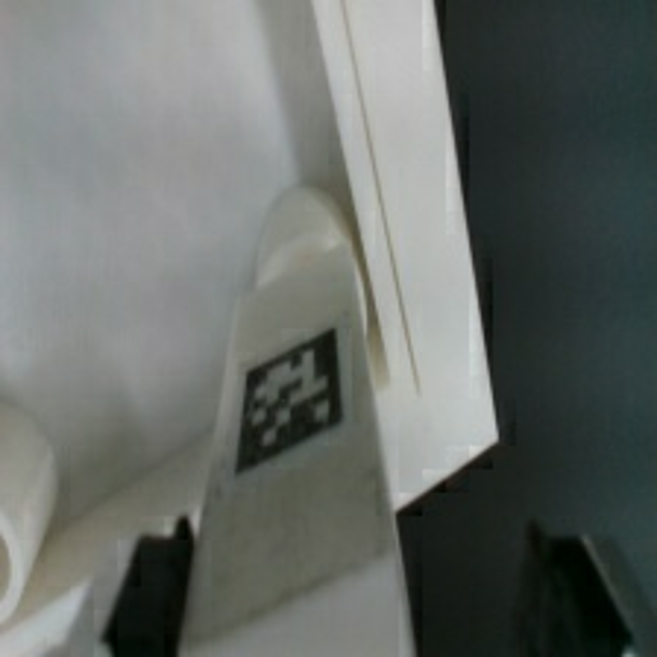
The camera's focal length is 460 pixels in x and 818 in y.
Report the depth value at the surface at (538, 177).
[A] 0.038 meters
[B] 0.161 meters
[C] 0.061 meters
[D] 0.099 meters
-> B
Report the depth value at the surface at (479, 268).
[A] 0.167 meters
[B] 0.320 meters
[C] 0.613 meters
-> A
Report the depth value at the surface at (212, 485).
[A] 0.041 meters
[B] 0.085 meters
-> B
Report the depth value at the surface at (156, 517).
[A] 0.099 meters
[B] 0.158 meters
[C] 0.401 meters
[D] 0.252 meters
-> B
